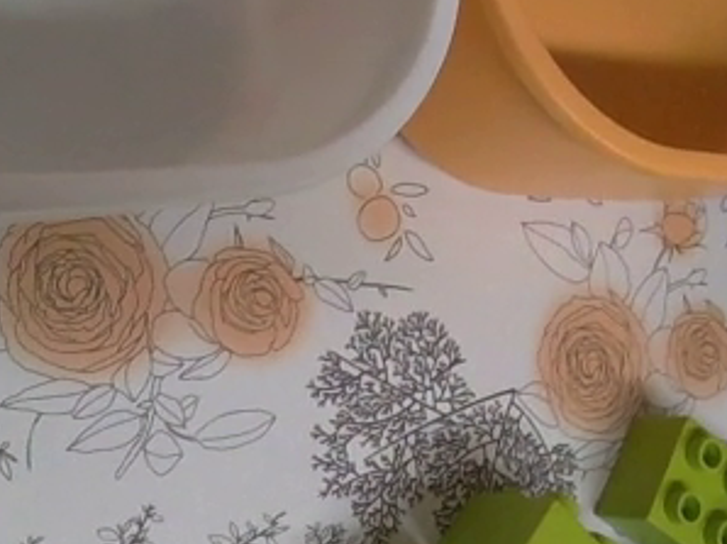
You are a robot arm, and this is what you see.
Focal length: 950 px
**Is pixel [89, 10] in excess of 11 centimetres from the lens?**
Yep.

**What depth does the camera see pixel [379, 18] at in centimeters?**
Roughly 19.3 centimetres.

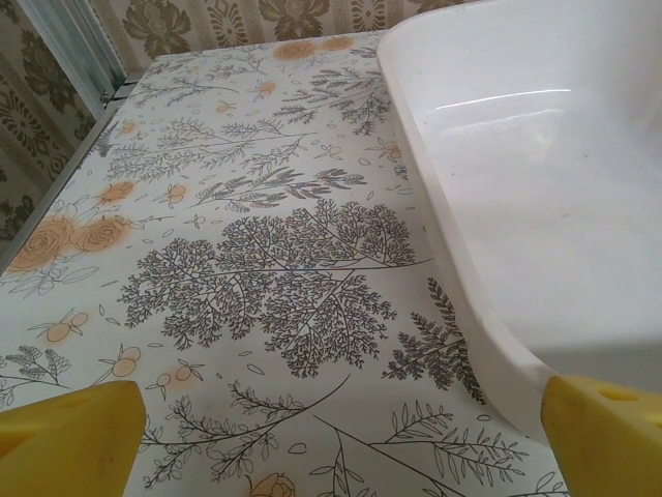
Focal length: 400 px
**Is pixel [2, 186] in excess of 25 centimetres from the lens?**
Yep.

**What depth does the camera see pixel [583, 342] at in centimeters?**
Roughly 16.3 centimetres.

